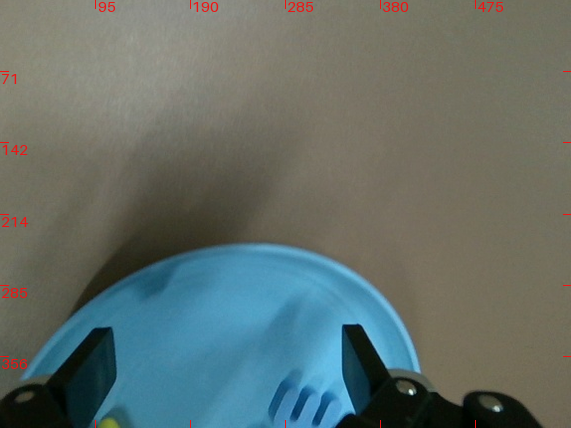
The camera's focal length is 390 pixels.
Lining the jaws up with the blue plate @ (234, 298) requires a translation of 0.001 meters to the right and 0.004 meters up.
